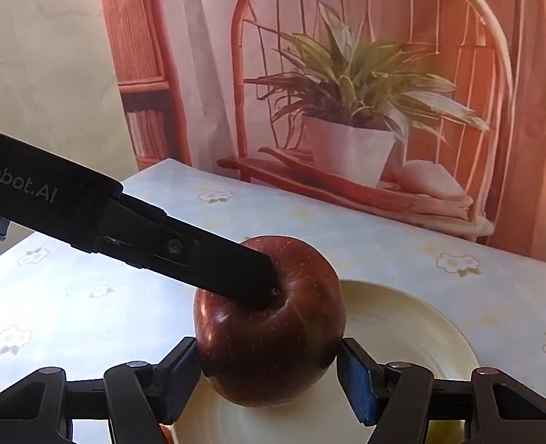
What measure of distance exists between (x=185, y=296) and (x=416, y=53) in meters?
0.37

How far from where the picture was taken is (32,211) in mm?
81

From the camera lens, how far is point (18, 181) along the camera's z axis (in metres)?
0.08

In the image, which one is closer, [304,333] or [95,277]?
[304,333]

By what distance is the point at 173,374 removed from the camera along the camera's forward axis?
10.1 centimetres

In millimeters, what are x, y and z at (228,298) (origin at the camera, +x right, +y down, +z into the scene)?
(-13, 23, 118)

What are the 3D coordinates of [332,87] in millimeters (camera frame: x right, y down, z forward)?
(78, -179, 508)

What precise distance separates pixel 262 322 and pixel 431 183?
0.43 m

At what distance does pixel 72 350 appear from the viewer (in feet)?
0.98

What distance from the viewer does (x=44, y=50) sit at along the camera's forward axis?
819 millimetres

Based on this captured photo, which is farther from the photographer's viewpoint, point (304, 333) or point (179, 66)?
point (179, 66)

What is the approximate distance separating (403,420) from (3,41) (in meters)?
1.10

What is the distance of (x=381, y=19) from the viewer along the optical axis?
0.42 metres

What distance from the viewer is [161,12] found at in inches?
23.61

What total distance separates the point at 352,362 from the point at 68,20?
103.2cm

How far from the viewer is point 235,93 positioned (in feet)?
2.02

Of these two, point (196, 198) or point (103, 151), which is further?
point (103, 151)
